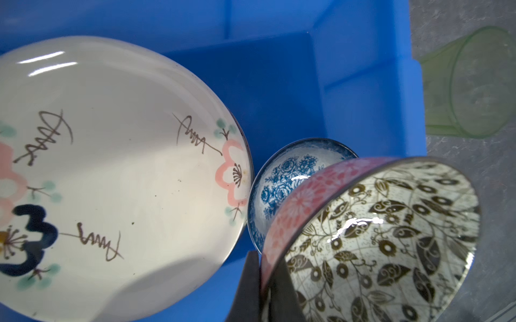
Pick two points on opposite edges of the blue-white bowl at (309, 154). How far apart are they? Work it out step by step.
Actual size ~ 9.6 cm
Opposite edges: (247, 223), (331, 139)
Size in pixels = sqrt((331 - 247)**2 + (223 - 139)**2) = 119 px
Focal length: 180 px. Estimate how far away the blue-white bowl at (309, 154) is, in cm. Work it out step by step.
Depth = focal length * actual size / size in pixels = 180 * 9.6 / 119 = 14.5 cm
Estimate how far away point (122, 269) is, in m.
0.153
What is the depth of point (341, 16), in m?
0.156
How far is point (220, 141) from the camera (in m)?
0.159
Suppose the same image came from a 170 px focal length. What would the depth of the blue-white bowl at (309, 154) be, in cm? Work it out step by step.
Depth = focal length * actual size / size in pixels = 170 * 9.6 / 119 = 13.7 cm
